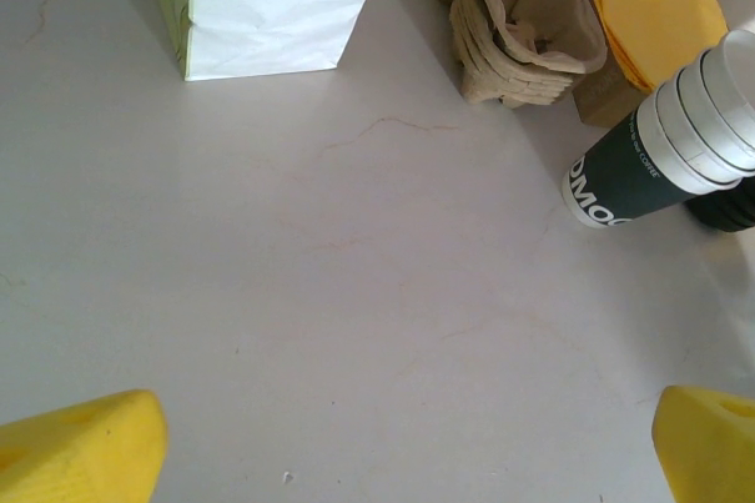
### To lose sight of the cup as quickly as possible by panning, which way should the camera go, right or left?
left

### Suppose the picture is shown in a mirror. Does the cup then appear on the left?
yes

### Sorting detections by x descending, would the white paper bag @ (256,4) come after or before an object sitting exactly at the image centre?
after

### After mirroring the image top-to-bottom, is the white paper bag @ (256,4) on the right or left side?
left

